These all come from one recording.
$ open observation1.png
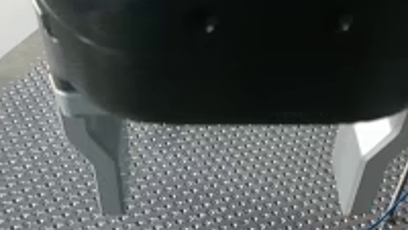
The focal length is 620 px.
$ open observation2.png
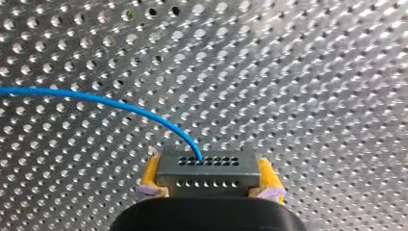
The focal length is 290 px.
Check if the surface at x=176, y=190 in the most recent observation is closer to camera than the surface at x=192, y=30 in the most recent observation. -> yes
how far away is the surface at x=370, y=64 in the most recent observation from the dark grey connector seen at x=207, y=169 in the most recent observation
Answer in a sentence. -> Taking depth into account, the dark grey connector seen at x=207, y=169 in the most recent observation and the surface at x=370, y=64 in the most recent observation are 23 centimetres apart.
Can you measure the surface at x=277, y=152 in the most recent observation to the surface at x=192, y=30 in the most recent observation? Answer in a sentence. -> The vector from the surface at x=277, y=152 in the most recent observation to the surface at x=192, y=30 in the most recent observation has a length of 16 centimetres.
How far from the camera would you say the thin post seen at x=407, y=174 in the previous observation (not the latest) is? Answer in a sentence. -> By my estimate, the thin post seen at x=407, y=174 in the previous observation (not the latest) is 70 centimetres from the camera.
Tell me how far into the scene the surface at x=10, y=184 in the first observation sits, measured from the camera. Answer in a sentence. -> The surface at x=10, y=184 in the first observation lies at roughly 71 centimetres from the camera.
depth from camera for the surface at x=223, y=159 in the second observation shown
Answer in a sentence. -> Seen from the camera, the surface at x=223, y=159 in the second observation shown lies at a depth of 12 centimetres.
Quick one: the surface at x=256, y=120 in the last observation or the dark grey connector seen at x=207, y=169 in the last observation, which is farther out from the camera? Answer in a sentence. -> Between the dark grey connector seen at x=207, y=169 in the last observation and the surface at x=256, y=120 in the last observation, the object deeper in the scene is the surface at x=256, y=120 in the last observation.
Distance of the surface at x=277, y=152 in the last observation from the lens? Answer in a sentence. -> The distance from the camera to the surface at x=277, y=152 in the last observation comes out to 32 centimetres.
